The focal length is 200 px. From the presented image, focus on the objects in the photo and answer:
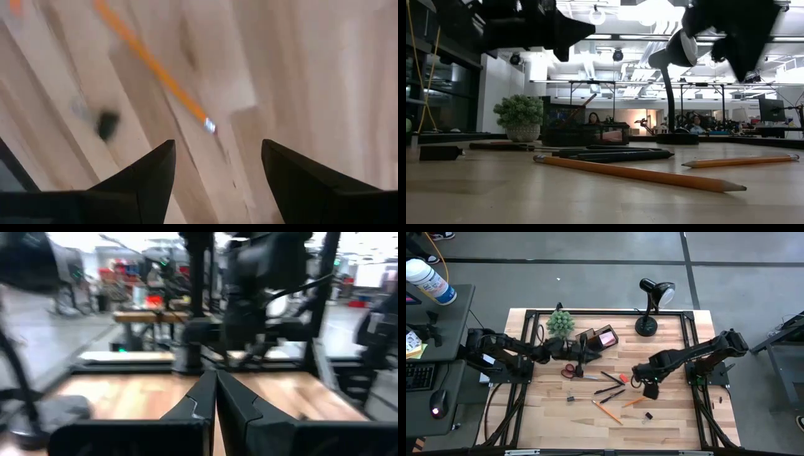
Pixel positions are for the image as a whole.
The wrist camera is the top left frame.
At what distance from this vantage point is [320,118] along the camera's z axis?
0.210 metres

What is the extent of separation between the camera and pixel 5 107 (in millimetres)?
231

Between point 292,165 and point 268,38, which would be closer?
point 292,165

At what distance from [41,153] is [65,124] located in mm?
60

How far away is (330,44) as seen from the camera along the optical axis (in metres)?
0.184

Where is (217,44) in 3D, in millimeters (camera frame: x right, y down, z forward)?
(13, -64, 191)

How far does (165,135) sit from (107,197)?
188 mm

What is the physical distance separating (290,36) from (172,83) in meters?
0.121

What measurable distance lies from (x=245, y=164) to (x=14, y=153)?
29.0 centimetres

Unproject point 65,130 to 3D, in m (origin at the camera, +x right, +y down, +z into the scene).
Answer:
(-0.163, 0.022, 0.236)

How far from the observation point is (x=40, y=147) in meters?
0.248

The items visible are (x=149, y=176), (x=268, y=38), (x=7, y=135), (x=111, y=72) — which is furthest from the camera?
(x=7, y=135)

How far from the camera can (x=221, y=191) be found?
25.3 centimetres

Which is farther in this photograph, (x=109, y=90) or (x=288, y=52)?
(x=109, y=90)

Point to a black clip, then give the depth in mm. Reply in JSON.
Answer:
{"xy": [107, 124], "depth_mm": 227}

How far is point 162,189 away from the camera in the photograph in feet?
0.261

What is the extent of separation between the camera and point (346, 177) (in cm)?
6.4

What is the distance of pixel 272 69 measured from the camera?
196 mm
